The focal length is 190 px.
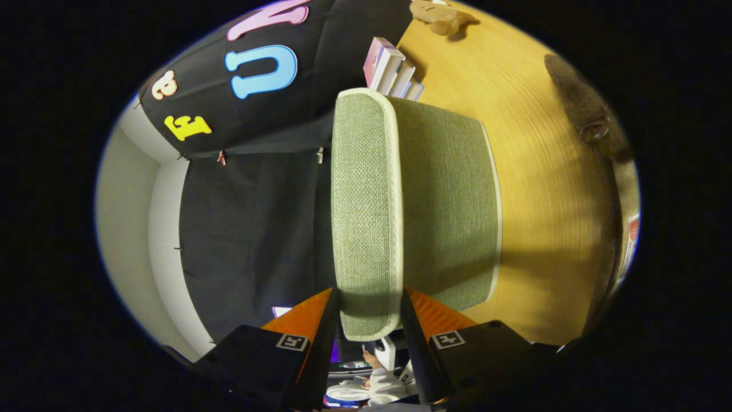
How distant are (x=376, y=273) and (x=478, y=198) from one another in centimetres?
13.3

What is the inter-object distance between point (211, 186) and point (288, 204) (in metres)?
0.662

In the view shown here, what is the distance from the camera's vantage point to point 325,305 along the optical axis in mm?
108

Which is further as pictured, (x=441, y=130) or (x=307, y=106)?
(x=307, y=106)

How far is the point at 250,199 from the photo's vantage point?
3.298 ft

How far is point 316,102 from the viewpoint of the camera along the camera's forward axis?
71.3 centimetres

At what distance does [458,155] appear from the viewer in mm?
165

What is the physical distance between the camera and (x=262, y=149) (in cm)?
101.0

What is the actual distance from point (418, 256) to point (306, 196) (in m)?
1.007

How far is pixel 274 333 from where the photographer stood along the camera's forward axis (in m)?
0.063

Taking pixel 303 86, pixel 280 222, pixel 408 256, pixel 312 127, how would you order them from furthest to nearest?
1. pixel 280 222
2. pixel 312 127
3. pixel 303 86
4. pixel 408 256

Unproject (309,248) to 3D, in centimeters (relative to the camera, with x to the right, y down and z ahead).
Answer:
(-35.4, 23.2, 102.4)

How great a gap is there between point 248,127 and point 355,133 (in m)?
1.079

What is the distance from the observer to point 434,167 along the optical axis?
15.6 cm

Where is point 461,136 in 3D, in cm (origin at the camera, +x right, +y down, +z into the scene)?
(9.8, -9.5, 16.9)

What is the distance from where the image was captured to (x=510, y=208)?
16.5cm

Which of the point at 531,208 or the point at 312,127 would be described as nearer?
the point at 531,208

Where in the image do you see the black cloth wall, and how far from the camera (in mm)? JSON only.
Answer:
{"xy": [251, 229], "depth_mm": 991}
